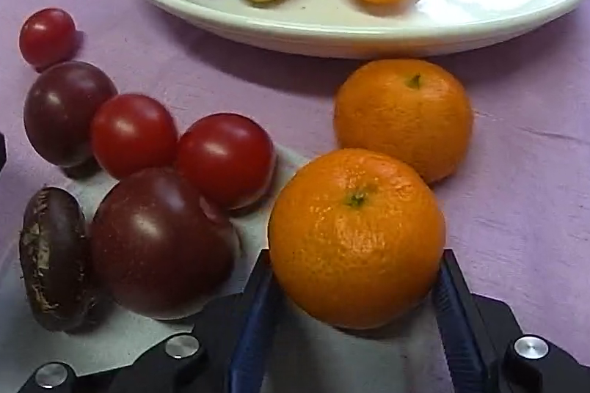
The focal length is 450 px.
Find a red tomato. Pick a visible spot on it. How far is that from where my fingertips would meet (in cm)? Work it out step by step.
Where the fingertips would meet: pixel (362, 271), depth ≈ 12.9 cm
Red tomato: pixel (223, 152), depth ≈ 12.4 cm
Ahead = object depth − fingertip depth = 12.4 − 12.9 = -0.5 cm
Right of the fingertips ≈ -3.9 cm
Down from the fingertips ≈ -3.5 cm
Total distance = √(ahead² + right² + down²) = √((-0.5)² + (-3.9)² + (-3.5)²) = 5.3 cm
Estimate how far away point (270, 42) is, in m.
0.151
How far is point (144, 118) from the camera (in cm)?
12.1
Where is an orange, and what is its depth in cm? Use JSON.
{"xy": [357, 229], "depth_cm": 9.9}
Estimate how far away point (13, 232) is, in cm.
13.1
